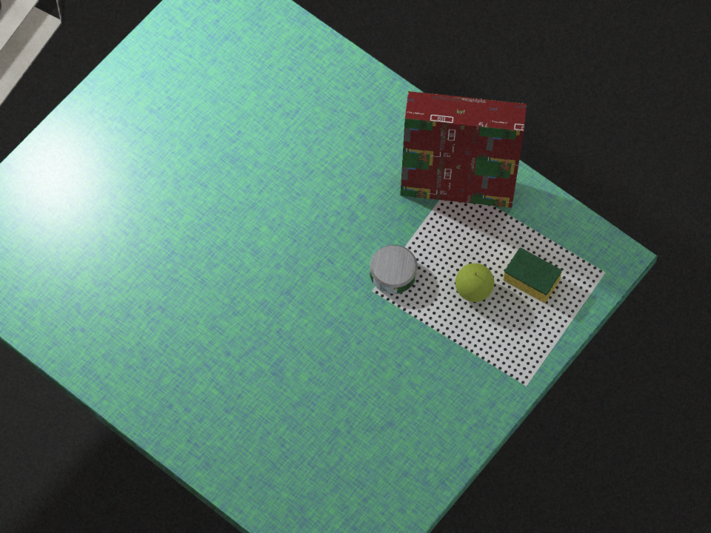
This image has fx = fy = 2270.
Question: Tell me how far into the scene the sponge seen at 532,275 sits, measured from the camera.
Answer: 4.0 m

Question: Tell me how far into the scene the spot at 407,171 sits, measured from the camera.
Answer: 4.1 m

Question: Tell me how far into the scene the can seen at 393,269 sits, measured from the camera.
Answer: 4.0 m

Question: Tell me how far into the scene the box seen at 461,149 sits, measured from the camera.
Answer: 4.0 m

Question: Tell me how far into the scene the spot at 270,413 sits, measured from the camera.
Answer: 4.0 m

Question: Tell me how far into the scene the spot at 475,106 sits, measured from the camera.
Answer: 3.9 m

